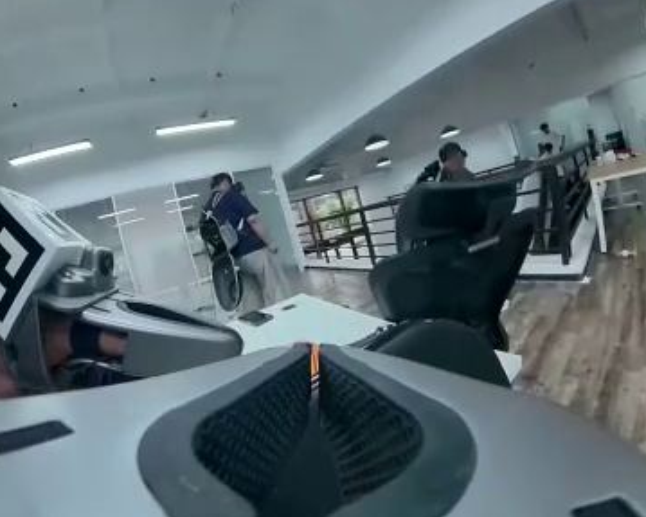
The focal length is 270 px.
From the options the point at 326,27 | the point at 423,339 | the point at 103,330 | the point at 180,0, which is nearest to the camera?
the point at 103,330

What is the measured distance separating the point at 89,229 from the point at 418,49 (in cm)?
531.7

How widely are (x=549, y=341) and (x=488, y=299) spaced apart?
105.2 centimetres

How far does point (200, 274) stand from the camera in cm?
457.3

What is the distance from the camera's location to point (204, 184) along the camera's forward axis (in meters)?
4.49

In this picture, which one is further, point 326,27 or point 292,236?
point 292,236

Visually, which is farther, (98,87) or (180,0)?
(98,87)

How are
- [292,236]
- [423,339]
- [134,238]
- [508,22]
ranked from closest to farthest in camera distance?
[423,339], [508,22], [134,238], [292,236]

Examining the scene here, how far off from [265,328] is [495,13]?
2767 millimetres

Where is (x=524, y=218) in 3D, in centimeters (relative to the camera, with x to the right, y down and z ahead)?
(52.5, -8.5, 61.1)

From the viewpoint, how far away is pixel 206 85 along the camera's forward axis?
3.52 metres

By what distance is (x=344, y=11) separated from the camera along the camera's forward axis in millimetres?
2541

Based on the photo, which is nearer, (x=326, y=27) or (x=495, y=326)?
(x=495, y=326)

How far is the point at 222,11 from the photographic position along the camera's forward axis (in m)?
2.17

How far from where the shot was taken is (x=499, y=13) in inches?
55.61

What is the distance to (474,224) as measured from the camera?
0.52 meters

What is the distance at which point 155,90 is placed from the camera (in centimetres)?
318.3

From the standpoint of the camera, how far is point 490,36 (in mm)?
1590

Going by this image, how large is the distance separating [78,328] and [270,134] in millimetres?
5576

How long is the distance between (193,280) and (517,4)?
217.16 inches

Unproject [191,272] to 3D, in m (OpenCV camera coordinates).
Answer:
(-2.283, 0.303, 4.490)

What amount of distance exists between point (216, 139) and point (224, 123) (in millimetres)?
1052

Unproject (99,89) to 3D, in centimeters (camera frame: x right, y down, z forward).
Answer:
(-313.4, -221.9, 261.6)
